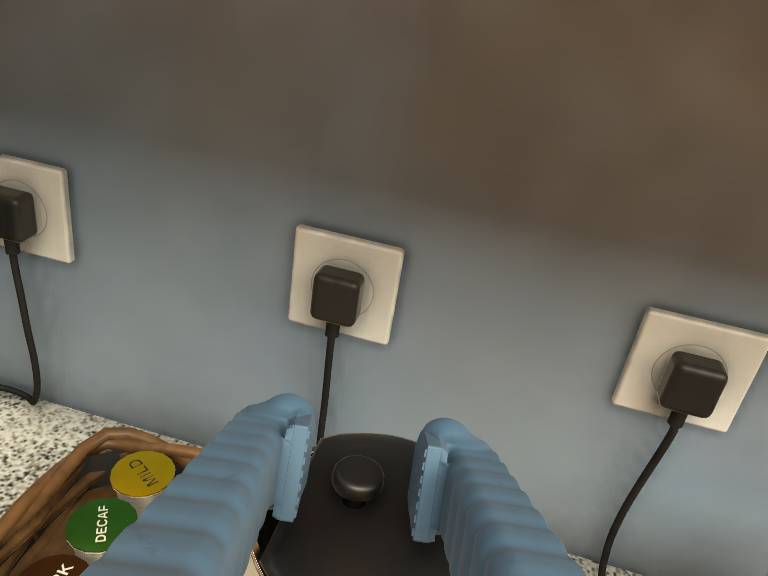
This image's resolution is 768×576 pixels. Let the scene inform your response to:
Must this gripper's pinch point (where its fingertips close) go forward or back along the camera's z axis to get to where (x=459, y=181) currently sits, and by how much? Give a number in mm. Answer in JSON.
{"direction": "forward", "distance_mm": 171}

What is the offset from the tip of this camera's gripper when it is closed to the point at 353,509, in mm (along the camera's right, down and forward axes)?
(-4, 25, 15)

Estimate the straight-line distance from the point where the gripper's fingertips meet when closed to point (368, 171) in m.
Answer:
0.243

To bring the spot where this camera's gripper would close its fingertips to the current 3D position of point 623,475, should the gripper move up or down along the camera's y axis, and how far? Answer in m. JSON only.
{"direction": "down", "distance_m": 0.075}

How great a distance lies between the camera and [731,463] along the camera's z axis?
0.512 meters

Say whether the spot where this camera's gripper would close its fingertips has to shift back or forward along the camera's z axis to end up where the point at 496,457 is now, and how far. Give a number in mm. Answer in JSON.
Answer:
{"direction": "back", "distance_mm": 22}

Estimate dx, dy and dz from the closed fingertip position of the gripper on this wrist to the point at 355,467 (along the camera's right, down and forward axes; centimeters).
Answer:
(-0.3, 0.5, 1.3)

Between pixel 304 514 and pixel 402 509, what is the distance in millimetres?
45

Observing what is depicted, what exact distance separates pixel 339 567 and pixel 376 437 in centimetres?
8.7

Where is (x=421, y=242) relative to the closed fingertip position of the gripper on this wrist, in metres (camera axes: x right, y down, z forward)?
(0.037, -0.110, 0.198)

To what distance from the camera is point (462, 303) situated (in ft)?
1.659

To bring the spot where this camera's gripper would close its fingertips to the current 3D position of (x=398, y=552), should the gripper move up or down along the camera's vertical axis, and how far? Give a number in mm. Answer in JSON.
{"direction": "down", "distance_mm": 38}

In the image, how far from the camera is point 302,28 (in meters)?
0.443

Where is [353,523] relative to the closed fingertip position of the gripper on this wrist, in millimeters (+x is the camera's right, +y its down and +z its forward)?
(-4, 29, 8)

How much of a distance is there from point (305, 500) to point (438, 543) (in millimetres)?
64

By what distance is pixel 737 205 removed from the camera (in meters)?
0.427

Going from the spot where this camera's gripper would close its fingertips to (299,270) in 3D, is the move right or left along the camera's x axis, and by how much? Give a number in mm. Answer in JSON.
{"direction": "left", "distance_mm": 55}

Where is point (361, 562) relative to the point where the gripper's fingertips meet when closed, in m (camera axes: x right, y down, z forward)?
(0.000, 0.040, -0.008)

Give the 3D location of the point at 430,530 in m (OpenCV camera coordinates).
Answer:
(0.018, 0.094, 0.260)

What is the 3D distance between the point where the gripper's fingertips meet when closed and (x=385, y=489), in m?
0.036
